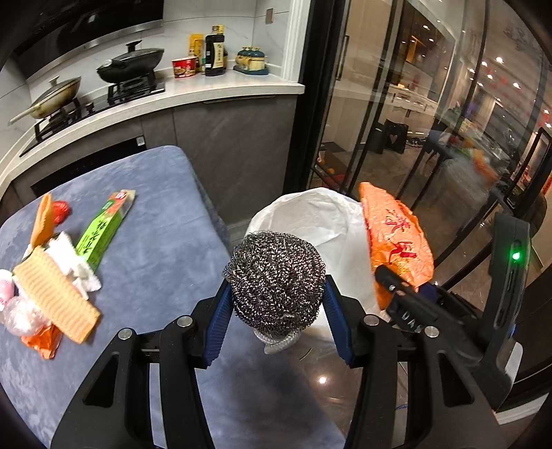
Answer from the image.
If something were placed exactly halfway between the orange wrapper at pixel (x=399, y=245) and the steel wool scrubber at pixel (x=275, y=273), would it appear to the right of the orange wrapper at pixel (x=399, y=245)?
no

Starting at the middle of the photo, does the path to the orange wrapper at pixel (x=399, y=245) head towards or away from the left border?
away from

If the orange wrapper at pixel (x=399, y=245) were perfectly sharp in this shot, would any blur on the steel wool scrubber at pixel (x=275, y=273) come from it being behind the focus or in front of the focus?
in front of the focus

